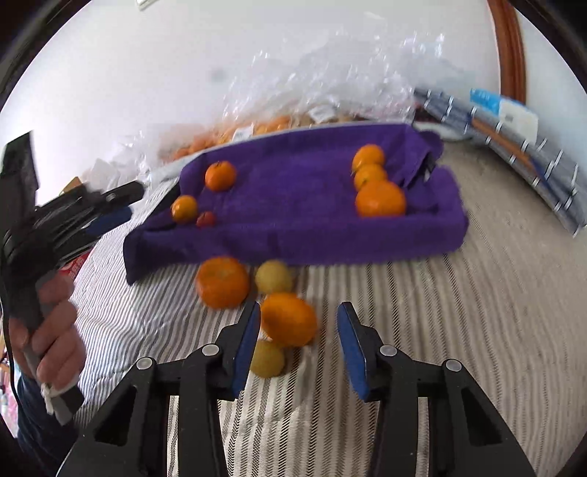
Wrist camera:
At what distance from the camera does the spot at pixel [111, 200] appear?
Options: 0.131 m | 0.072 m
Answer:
0.131 m
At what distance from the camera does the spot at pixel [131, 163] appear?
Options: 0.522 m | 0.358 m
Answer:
0.358 m
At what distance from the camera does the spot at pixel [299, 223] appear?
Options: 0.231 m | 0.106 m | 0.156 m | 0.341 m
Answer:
0.156 m
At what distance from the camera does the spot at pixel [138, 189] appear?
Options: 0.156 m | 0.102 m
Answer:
0.156 m
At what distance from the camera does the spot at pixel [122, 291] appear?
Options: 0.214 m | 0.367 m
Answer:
0.214 m
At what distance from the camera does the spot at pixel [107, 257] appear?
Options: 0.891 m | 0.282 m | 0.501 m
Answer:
0.282 m
